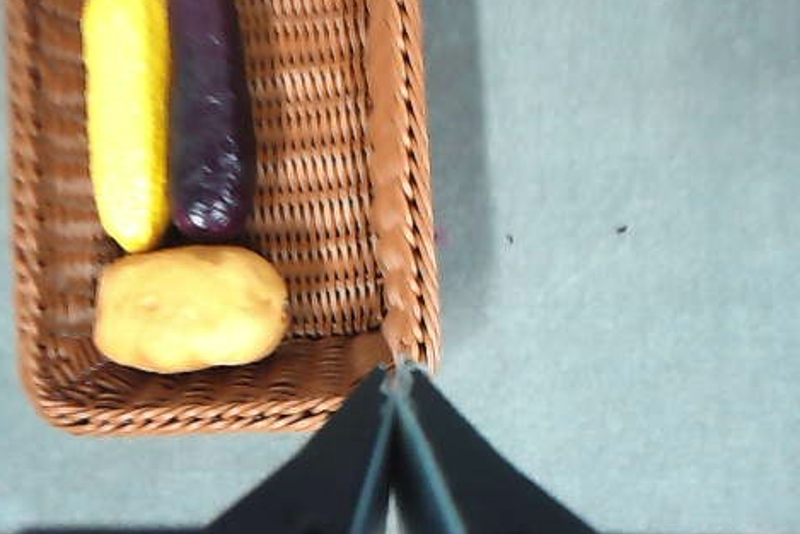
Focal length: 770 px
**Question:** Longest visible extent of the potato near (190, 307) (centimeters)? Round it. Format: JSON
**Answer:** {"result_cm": 8}

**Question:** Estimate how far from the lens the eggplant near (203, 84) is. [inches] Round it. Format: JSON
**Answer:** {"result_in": 14}

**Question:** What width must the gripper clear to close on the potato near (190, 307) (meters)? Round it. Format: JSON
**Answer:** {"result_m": 0.05}

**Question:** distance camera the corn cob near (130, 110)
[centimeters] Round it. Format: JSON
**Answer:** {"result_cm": 34}

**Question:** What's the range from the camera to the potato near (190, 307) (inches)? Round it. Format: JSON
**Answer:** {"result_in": 13}

